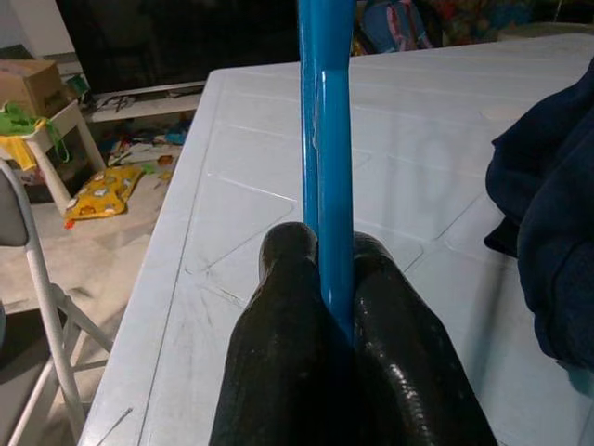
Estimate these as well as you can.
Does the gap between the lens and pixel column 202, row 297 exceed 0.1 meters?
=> Yes
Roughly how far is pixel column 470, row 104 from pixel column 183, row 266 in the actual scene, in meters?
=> 0.397 meters
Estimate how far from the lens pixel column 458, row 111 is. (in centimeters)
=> 45.3 centimeters
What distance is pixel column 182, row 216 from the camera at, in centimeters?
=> 31.9 centimeters
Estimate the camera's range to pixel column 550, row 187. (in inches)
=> 7.0 inches
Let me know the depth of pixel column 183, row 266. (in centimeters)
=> 26.7 centimeters
